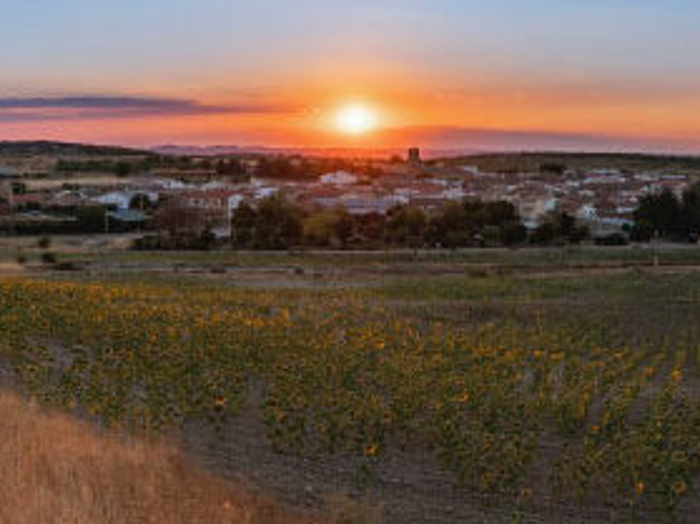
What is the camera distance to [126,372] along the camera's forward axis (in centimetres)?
1752

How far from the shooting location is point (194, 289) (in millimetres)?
44061

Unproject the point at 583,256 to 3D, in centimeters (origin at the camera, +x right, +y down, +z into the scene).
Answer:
(1840, -34, 7797)

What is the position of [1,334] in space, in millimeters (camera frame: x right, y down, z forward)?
(-6926, 1448, 18900)

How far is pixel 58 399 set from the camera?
14786 millimetres

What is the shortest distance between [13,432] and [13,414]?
1174 mm

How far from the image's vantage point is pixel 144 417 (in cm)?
1423

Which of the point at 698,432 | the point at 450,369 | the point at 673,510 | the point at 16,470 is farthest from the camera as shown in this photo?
the point at 450,369

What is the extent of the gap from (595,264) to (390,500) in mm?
61070

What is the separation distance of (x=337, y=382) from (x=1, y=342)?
257 inches

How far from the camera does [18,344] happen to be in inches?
702

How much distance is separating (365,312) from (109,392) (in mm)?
20237

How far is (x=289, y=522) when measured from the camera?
9.21 meters

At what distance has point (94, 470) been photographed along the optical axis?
25.8 feet

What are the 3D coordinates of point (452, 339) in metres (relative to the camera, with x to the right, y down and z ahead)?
(2.67, 2.05, 25.55)

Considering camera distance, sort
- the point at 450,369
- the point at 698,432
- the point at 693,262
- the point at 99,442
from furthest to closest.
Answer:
the point at 693,262 → the point at 450,369 → the point at 698,432 → the point at 99,442

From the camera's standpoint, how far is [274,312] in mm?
32409

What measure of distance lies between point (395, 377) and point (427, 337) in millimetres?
8370

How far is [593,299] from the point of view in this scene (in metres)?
44.4

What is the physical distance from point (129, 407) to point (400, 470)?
14.4ft

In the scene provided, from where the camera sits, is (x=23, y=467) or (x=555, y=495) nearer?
(x=23, y=467)

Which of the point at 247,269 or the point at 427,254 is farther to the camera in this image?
the point at 427,254

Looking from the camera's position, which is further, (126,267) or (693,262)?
(693,262)
